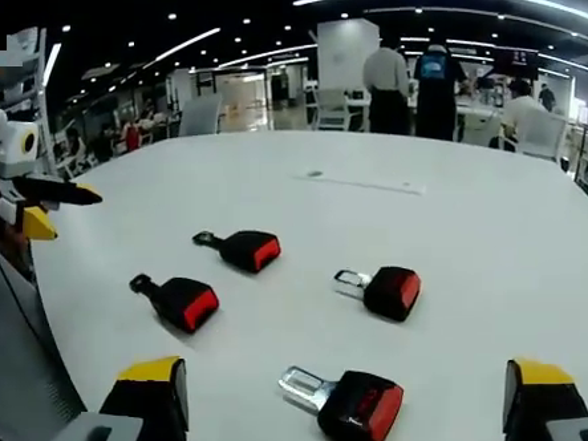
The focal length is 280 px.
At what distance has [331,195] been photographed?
1.872 feet

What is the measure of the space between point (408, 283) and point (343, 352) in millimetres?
97

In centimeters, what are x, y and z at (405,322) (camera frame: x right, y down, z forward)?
(10.8, 10.0, 24.9)

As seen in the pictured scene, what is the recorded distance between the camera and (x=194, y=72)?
21.411 feet

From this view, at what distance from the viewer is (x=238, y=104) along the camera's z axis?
6.425 metres

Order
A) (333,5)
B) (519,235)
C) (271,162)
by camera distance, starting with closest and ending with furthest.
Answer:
1. (519,235)
2. (271,162)
3. (333,5)

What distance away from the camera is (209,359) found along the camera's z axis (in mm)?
236

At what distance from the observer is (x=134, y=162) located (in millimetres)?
1390

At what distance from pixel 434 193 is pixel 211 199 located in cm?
49.3

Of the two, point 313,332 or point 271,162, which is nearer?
point 313,332

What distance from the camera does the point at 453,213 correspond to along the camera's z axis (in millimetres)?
450

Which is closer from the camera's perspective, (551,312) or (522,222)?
(551,312)

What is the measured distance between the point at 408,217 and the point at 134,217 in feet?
1.976

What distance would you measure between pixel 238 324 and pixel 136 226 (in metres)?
0.417

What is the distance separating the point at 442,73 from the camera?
85.39 inches

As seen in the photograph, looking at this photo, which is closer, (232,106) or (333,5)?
(333,5)

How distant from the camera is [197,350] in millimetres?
247

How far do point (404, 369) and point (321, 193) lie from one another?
431mm

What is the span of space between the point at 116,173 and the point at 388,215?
4.449 ft

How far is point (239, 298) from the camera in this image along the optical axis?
1.027 feet

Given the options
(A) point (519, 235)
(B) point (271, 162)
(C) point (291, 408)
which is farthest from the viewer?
(B) point (271, 162)

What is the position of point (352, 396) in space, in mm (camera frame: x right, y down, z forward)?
(36, 119, 161)

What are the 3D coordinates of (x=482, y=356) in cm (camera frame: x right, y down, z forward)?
(16.6, 12.2, 18.9)
